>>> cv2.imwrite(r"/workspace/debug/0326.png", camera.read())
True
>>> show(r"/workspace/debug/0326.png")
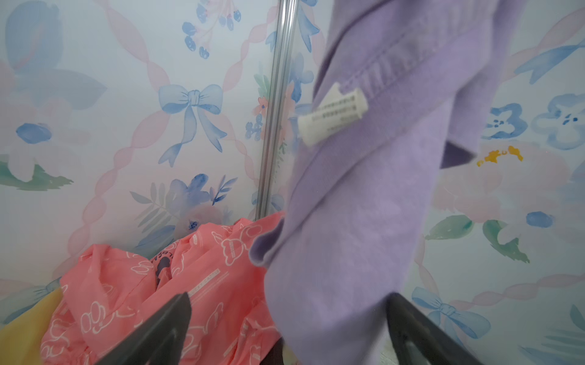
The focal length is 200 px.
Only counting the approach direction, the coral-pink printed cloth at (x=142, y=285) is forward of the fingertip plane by 15cm.
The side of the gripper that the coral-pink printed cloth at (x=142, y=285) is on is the left.
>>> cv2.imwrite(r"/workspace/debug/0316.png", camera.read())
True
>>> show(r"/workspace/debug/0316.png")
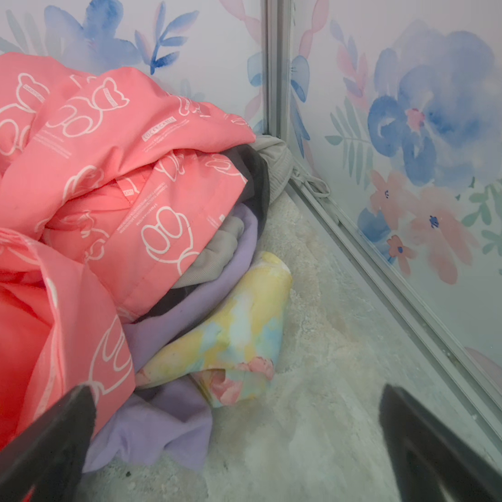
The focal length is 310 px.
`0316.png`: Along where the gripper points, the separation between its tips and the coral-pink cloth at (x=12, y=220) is 13cm.
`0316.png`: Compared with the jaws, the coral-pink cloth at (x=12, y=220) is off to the left.
